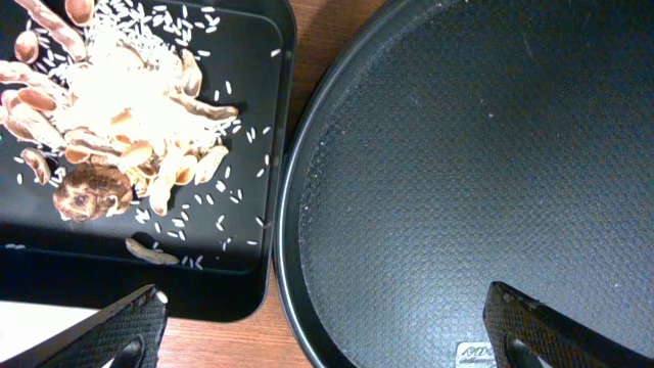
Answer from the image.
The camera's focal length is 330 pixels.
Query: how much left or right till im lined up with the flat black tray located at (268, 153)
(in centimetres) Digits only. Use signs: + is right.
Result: -3.7
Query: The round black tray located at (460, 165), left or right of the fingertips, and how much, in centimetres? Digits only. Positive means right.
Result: 8.7
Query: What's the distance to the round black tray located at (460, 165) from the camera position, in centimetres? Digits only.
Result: 21.7
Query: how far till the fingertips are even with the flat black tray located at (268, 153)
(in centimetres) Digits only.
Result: 12.6
